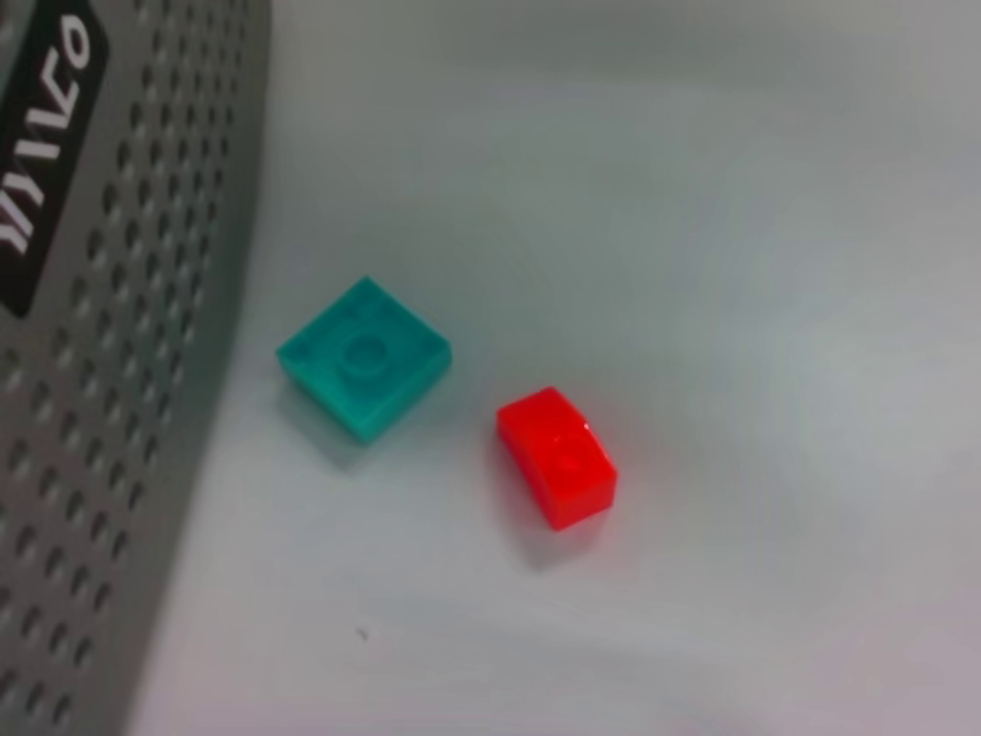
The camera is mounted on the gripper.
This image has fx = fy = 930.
Input: What is the distance between the camera and the teal block at (x=367, y=358)?
Output: 9 inches
Input: Give me the range from the camera to the red block at (x=558, y=456).
Output: 8 inches
